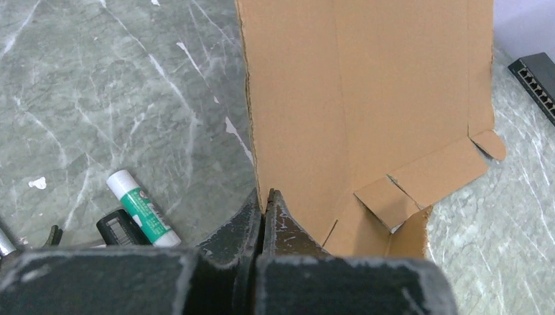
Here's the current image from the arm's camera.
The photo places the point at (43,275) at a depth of 3.2 cm.
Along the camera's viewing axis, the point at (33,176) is 26.2 cm out.
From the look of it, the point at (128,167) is 28.8 cm from the camera.
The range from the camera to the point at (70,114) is 29.3 cm.
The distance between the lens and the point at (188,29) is 38.1 cm.
